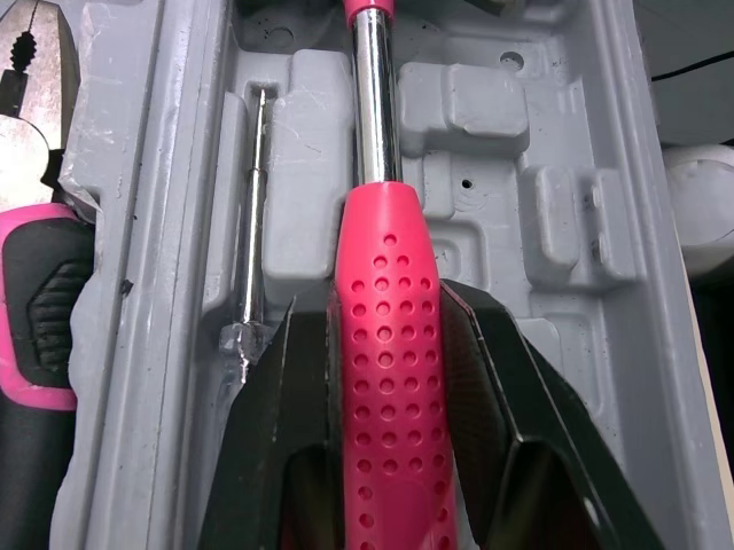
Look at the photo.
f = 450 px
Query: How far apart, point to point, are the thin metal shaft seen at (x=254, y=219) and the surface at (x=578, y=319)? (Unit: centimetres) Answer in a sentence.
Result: The 3D distance between the thin metal shaft seen at (x=254, y=219) and the surface at (x=578, y=319) comes to 8.3cm.
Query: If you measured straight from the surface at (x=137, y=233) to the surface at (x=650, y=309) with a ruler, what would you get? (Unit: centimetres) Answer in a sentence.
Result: The Euclidean distance from the surface at (x=137, y=233) to the surface at (x=650, y=309) measures 11.3cm.
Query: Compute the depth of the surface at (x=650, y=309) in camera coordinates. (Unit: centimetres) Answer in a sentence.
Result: Looking through the camera, the surface at (x=650, y=309) is about 10.0cm away.
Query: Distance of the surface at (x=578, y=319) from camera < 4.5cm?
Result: no
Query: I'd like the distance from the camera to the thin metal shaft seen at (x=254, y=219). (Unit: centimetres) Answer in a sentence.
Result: The estimated depth of the thin metal shaft seen at (x=254, y=219) from the camera is 10.1cm.
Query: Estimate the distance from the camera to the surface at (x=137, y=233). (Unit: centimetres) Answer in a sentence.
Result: The distance between the lens and the surface at (x=137, y=233) is 9.3cm.
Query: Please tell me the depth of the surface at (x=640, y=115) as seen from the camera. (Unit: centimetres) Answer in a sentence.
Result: From the viewpoint of this photo, the surface at (x=640, y=115) is 11.1cm away.
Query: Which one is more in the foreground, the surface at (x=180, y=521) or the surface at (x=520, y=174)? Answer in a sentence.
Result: Between the surface at (x=520, y=174) and the surface at (x=180, y=521), the nearer to the camera turns out to be the surface at (x=180, y=521).
